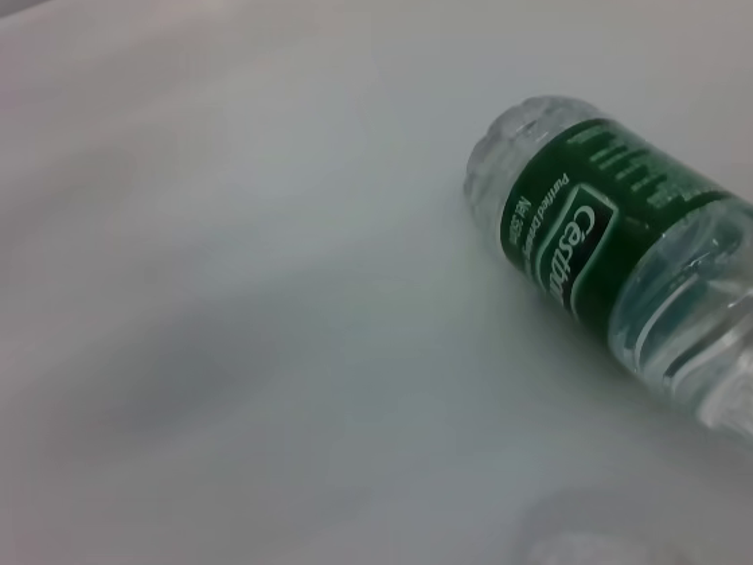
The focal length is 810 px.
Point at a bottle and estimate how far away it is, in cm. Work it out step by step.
Location: (713, 302)
Opposite edges: (630, 371), (738, 199)
Span in the image = √((738 - 630)² + (371 - 199)²) = 203 px
Physical span ≈ 5.9 cm
Distance = focal length × physical span / span in the image = 810 × 5.9 / 203 = 23.5 cm
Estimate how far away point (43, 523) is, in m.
0.282
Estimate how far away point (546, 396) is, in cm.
27.5
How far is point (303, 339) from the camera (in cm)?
31.3
